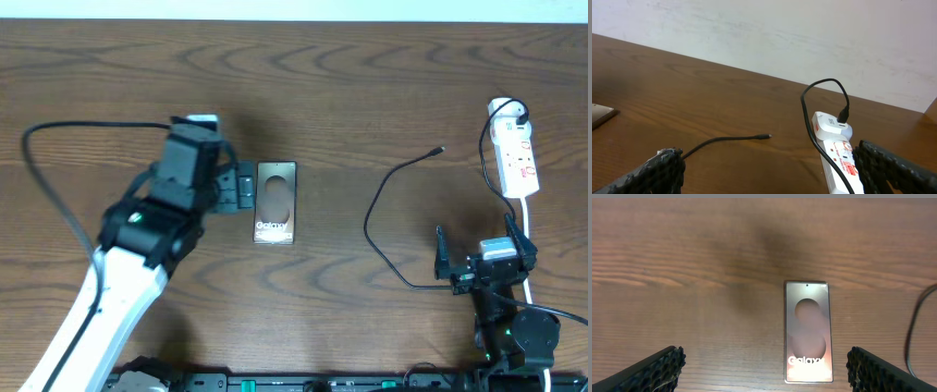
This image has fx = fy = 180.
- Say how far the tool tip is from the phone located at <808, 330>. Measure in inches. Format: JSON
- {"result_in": 8.1}
